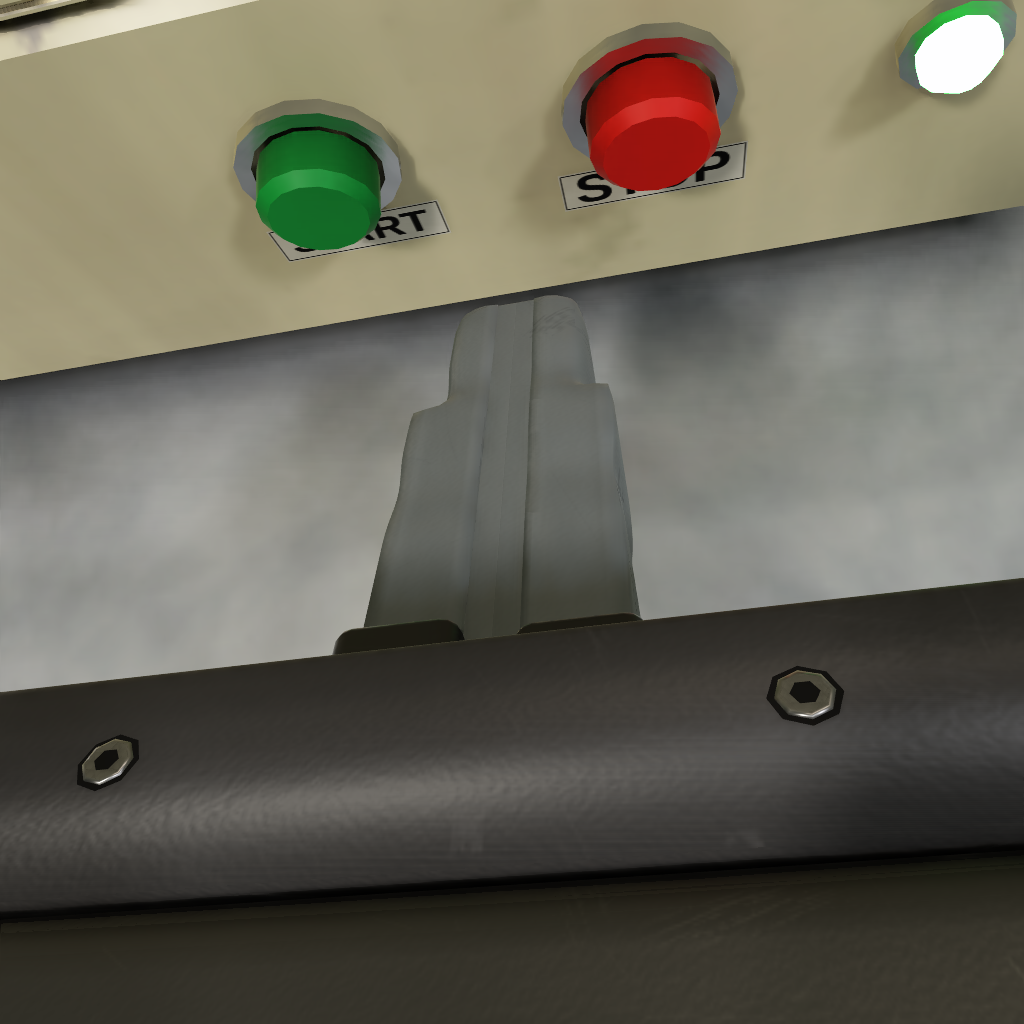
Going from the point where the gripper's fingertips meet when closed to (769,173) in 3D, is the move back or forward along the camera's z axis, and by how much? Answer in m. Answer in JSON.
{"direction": "forward", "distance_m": 0.027}

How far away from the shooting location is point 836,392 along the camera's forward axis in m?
0.20

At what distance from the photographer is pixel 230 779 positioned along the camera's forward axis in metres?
0.06

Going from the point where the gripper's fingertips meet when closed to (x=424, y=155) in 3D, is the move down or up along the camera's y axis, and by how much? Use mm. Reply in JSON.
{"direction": "up", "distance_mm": 39}

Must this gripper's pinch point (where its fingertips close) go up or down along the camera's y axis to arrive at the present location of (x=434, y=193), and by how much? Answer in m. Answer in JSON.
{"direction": "up", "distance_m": 0.036}

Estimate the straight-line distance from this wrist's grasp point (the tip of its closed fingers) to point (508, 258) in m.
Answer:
0.06

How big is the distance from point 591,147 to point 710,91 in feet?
0.07

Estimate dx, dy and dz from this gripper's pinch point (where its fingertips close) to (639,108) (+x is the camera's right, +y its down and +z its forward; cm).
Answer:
(1.8, -3.8, -0.8)

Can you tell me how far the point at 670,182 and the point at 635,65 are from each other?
0.069 feet

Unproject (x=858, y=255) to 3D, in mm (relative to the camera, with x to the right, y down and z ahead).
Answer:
(83, -61, 214)

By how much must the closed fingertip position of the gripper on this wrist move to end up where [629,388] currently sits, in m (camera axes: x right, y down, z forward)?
(0.025, -0.003, 0.065)

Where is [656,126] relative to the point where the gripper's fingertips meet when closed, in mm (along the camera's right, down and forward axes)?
(21, -36, -6)

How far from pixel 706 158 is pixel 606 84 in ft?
0.07

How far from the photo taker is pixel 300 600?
21.5 centimetres

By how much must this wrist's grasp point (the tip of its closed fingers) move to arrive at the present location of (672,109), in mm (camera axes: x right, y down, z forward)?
(23, -37, -8)

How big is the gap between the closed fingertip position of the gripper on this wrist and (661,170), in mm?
40

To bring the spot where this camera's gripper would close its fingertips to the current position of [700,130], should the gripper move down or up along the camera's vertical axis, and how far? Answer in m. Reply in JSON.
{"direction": "up", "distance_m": 0.036}

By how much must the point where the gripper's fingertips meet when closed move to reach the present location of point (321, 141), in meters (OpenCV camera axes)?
(-0.035, -0.037, 0.002)

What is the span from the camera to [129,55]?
140mm

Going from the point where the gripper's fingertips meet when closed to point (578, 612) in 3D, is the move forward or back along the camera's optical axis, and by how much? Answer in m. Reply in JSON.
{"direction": "back", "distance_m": 0.064}
